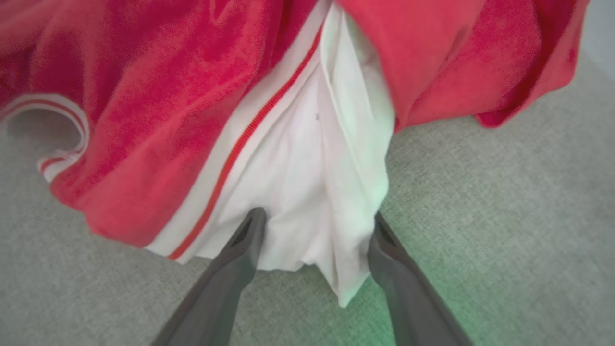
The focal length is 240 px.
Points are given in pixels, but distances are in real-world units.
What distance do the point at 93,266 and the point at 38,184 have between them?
0.06 metres

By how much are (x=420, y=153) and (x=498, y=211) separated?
0.164ft

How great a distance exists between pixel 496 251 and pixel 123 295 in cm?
17.8

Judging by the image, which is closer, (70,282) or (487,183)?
(70,282)

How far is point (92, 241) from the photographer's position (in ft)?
0.36

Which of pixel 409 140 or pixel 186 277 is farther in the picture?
pixel 409 140

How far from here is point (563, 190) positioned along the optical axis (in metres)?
0.13

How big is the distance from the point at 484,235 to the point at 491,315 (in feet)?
0.12

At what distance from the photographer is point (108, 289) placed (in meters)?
0.10

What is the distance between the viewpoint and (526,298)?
11.1 centimetres

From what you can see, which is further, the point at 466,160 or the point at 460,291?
the point at 466,160

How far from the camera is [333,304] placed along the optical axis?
0.10m

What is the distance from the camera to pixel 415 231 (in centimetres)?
11.6

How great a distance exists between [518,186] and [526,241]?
0.03 meters

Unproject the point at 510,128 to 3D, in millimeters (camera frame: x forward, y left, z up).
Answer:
(142, -124, 26)

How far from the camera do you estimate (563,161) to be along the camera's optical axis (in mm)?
139

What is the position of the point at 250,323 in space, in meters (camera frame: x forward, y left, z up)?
(0.102, 0.024, -0.065)

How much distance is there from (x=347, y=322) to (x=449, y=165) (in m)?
0.10

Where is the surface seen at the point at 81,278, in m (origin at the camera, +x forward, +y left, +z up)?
(0.107, 0.104, -0.049)

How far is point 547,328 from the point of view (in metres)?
0.11

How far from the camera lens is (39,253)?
0.11m
